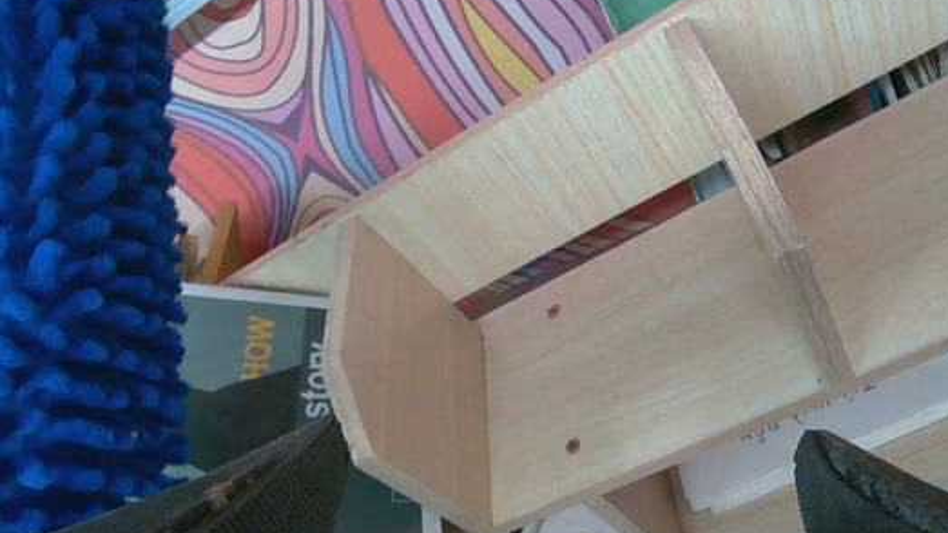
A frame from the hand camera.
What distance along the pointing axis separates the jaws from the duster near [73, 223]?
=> Something like 8.6 cm.
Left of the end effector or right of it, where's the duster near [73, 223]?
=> Left, I think.
